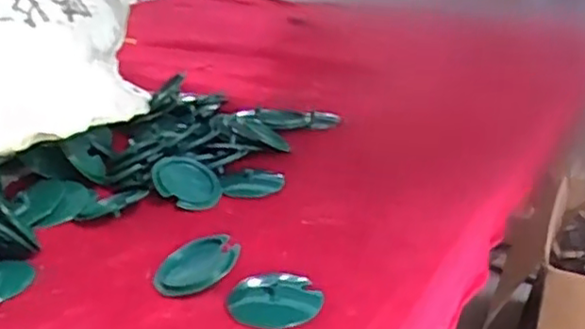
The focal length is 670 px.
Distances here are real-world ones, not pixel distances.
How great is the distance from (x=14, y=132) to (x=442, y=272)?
1.369ft

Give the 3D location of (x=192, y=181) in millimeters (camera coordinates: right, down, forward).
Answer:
(-108, 18, 728)

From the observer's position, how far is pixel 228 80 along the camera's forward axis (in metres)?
1.229

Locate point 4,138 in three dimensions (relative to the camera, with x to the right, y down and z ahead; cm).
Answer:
(-26.2, -2.4, 61.2)

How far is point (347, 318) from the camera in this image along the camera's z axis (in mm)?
531

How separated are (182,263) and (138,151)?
0.817 ft

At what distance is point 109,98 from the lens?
0.835 metres

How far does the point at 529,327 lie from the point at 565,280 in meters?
0.201

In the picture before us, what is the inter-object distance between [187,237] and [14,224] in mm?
154

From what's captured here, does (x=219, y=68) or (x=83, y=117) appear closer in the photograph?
(x=83, y=117)

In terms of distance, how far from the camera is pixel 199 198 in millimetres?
711

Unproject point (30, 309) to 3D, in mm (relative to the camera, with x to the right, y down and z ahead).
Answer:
(-212, 118, 547)

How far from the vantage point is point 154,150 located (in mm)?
783

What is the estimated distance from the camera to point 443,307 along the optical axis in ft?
2.088

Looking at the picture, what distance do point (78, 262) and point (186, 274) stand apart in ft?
0.370

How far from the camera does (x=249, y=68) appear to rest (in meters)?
1.317

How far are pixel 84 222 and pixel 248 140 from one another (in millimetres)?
244

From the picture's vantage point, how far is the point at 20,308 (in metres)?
0.547

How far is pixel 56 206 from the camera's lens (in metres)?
0.699

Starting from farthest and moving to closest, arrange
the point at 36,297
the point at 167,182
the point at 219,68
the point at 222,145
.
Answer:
the point at 219,68
the point at 222,145
the point at 167,182
the point at 36,297

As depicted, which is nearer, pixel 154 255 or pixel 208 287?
pixel 208 287

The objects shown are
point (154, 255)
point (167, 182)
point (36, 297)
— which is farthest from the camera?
point (167, 182)

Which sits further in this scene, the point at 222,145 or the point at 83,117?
the point at 222,145
